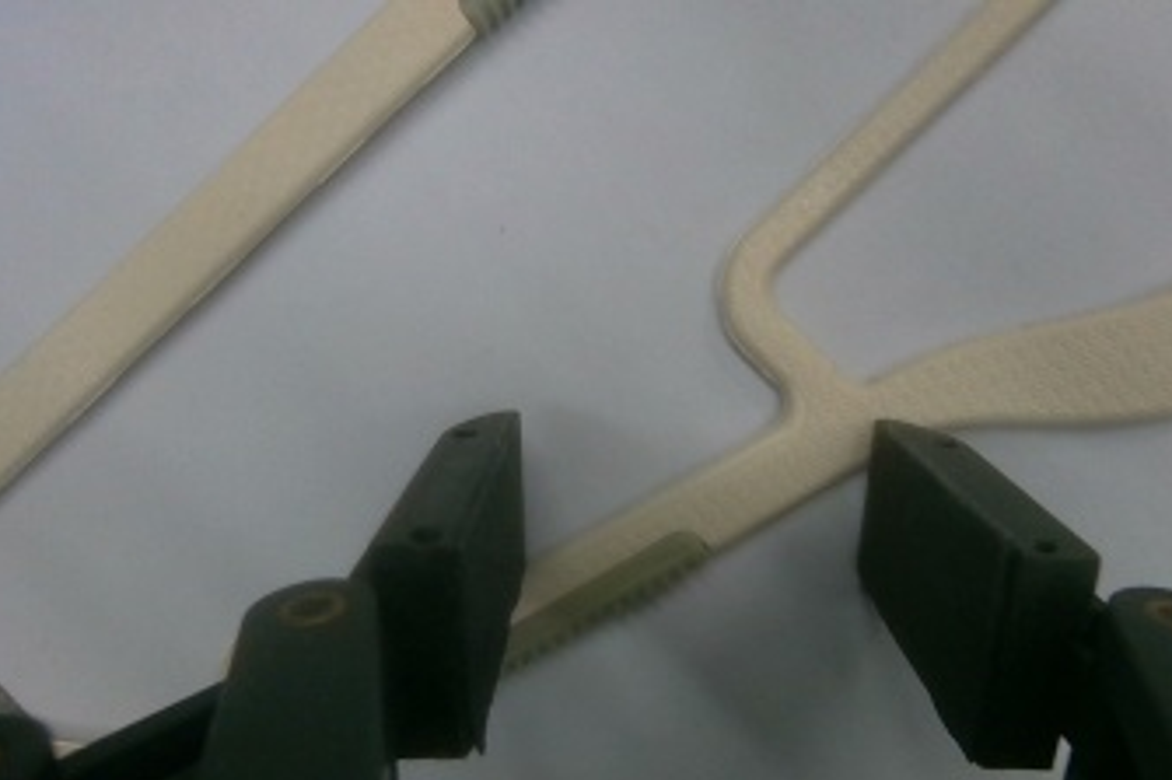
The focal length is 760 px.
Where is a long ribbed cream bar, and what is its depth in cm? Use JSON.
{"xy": [257, 194], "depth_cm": 9.3}
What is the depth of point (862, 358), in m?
0.089
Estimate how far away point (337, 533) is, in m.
0.092
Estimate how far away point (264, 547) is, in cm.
9.2
